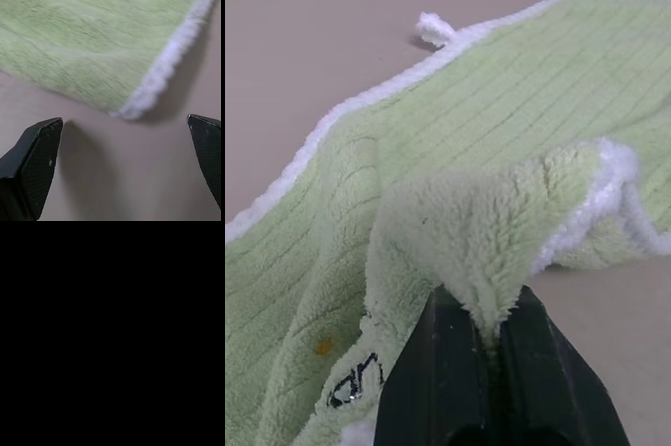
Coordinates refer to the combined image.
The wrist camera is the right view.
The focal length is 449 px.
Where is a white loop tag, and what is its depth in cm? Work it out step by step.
Location: (435, 26)
Opposite edges: (425, 41), (443, 20)
Size in pixels = √((443 − 425)² + (41 − 20)²) = 28 px
Physical size ≈ 1.2 cm
Depth = focal length × physical size ÷ size in pixels = 449 × 1.2 ÷ 28 = 19.2 cm
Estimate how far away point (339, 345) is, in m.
0.117
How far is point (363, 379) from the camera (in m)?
0.092
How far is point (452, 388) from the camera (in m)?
0.061
